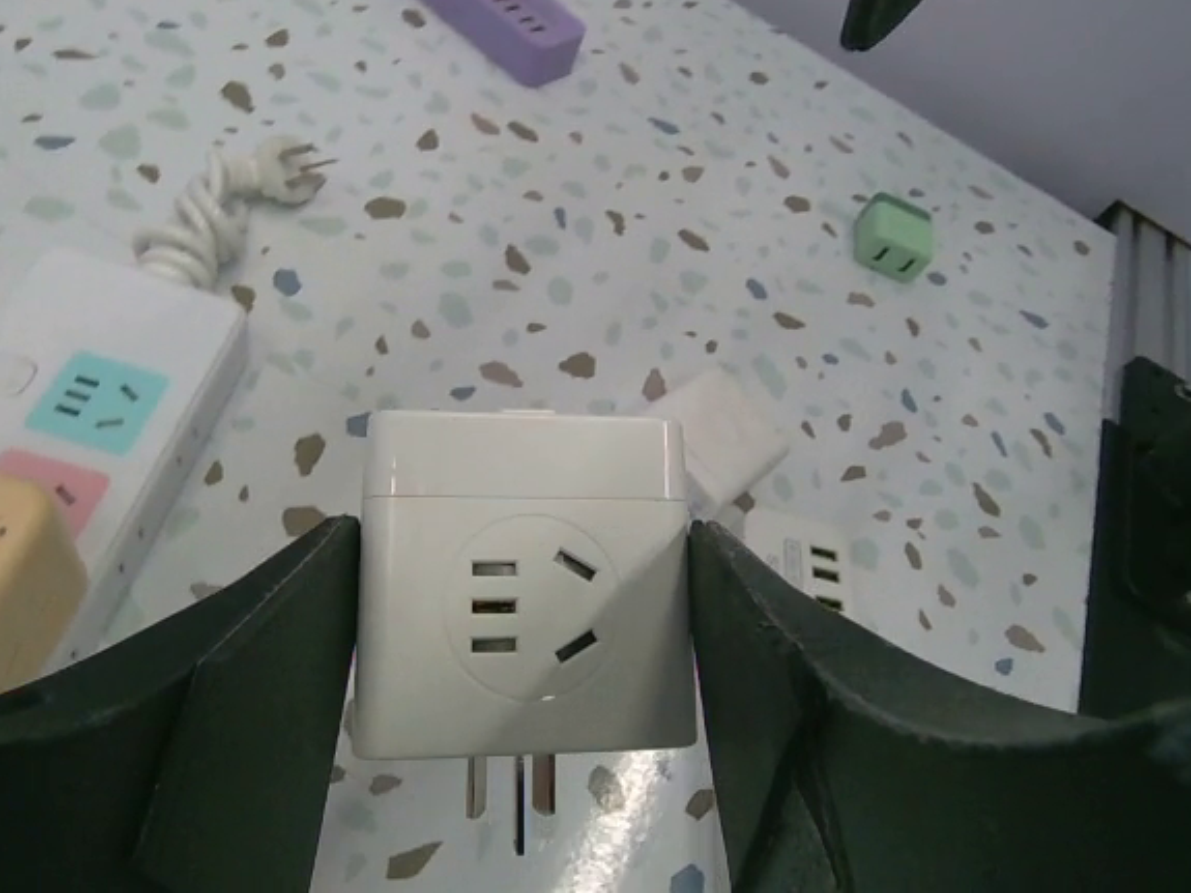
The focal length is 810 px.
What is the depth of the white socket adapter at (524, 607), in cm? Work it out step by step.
True span ≈ 5.7 cm
Opposite edges: (524, 413), (524, 753)
Apparent span = 753 − 413 = 340 px
Depth = focal length × true span ÷ apparent span = 810 × 5.7 ÷ 340 = 13.6 cm
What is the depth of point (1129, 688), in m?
0.375
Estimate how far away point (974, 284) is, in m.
0.532
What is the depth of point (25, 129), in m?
0.366
